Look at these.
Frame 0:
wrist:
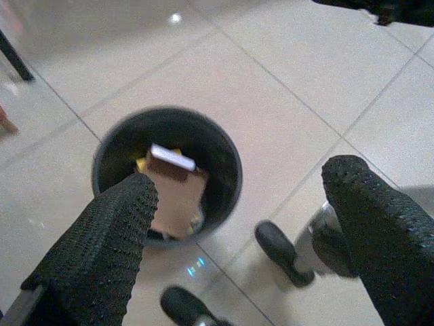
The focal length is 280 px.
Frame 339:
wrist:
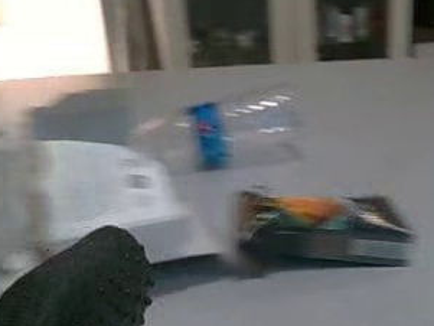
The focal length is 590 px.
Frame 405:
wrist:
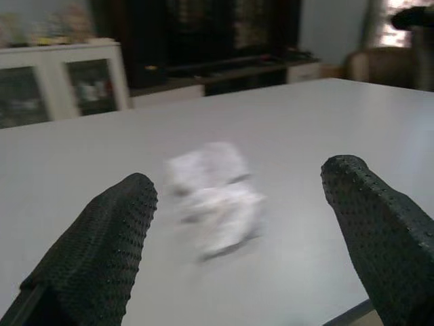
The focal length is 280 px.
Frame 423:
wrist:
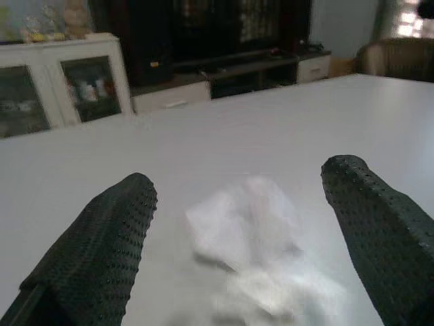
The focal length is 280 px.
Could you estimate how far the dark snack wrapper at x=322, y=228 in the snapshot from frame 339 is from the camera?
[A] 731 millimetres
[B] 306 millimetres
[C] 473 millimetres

B

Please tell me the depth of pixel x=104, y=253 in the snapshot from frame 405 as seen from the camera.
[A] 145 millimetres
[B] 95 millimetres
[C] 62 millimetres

C

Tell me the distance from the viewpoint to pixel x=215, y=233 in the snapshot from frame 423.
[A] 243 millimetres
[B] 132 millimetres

A

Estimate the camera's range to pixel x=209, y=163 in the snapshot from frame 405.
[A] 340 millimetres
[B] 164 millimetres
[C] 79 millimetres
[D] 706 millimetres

A

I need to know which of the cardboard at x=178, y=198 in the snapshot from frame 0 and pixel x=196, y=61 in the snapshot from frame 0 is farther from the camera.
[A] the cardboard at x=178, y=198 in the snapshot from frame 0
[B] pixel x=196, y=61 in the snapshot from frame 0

B

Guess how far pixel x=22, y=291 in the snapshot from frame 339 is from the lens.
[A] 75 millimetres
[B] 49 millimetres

A

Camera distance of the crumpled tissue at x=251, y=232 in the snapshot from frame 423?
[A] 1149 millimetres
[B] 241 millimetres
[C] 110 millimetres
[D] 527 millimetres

B

